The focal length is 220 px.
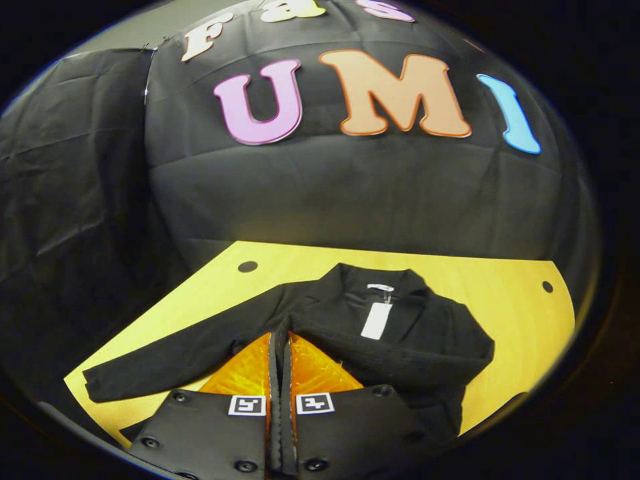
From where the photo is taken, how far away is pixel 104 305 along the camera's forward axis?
453 mm

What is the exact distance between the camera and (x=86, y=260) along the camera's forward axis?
15.86 inches

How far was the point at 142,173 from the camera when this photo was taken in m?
0.64

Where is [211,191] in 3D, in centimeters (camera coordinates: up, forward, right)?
(20.5, 68.5, -36.9)

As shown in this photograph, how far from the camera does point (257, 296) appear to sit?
0.41m

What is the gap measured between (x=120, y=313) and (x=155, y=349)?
56.9 cm

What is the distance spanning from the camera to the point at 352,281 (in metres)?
0.46

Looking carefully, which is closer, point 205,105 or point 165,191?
point 205,105

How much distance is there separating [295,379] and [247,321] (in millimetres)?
289

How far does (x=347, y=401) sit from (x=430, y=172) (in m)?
0.63

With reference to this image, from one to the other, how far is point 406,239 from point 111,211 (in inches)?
39.53

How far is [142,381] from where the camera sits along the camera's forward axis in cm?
17.3

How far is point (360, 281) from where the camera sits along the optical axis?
0.45m

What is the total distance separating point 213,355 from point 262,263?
1.143 ft

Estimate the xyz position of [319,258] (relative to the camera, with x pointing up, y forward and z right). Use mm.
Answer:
(-54, 590, 0)

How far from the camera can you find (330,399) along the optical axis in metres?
0.06

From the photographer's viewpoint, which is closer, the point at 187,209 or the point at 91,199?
the point at 91,199

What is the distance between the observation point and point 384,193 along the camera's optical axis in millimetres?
595

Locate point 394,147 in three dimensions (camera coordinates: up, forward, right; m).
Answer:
(0.286, 0.530, 0.214)

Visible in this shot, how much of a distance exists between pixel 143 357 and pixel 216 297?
0.754 ft

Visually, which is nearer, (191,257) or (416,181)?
(416,181)
